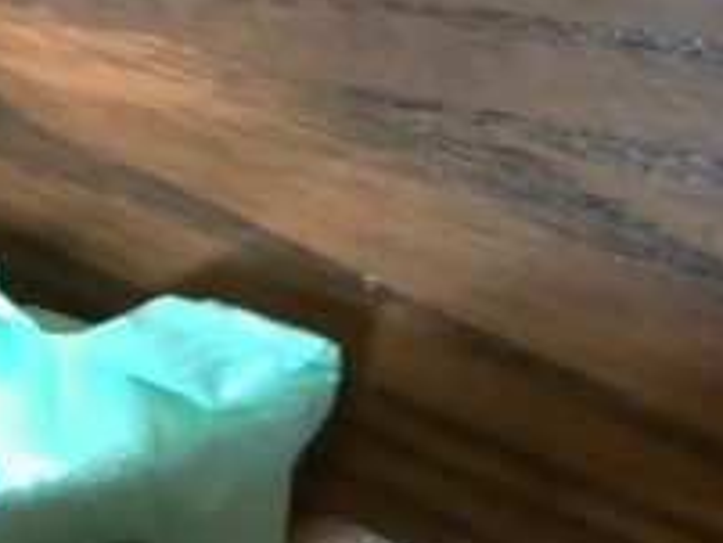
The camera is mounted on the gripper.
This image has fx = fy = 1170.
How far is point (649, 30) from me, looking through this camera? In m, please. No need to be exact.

0.09 metres

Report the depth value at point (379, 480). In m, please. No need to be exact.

0.10 metres

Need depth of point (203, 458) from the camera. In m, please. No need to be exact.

0.09 metres

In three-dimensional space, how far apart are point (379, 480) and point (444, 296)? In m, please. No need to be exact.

0.02 metres

